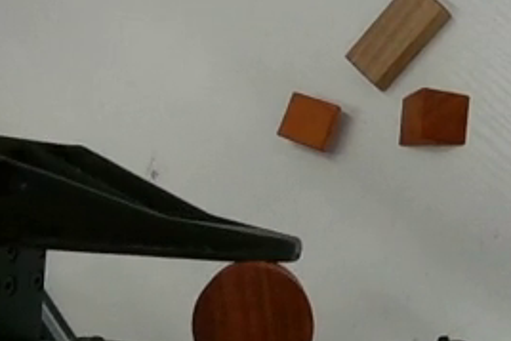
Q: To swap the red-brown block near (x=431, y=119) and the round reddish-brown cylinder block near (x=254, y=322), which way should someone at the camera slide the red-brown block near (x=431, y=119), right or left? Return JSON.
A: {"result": "left"}
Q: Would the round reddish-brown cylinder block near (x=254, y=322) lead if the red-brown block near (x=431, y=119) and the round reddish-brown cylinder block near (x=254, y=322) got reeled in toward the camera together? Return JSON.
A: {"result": "yes"}
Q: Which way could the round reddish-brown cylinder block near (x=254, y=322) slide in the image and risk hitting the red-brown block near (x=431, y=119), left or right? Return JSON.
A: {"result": "right"}
